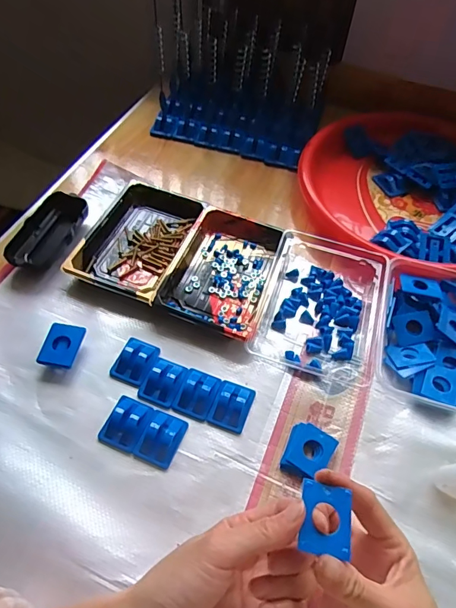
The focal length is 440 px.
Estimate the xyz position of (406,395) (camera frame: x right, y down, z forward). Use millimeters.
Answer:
(174, 90, 425)

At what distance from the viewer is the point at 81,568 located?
1.062 feet

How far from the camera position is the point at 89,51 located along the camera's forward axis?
4.486 feet

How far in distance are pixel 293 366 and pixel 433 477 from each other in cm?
15.5

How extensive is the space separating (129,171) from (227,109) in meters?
0.192

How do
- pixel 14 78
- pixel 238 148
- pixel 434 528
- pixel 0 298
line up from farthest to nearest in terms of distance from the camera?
pixel 14 78
pixel 238 148
pixel 0 298
pixel 434 528

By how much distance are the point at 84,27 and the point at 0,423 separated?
134.8cm

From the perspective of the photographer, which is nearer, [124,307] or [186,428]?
[186,428]

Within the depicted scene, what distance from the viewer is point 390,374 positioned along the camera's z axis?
0.437m

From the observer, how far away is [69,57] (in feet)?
4.376

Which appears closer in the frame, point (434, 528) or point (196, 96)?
point (434, 528)

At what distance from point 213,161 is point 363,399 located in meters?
0.397

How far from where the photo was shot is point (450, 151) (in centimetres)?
63.3

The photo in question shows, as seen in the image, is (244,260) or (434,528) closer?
(434,528)

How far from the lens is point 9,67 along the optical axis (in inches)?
48.13

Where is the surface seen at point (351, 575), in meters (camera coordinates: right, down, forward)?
(0.072, 0.157, 0.252)

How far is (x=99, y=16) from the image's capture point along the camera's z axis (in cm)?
132.5

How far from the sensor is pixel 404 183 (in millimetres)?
597

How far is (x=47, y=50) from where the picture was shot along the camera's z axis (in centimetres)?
127.9

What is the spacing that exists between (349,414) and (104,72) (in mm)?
1433

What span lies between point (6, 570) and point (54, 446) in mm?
93

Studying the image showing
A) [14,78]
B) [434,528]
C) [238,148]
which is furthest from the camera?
[14,78]

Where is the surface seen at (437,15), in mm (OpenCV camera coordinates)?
(319, -440, 663)
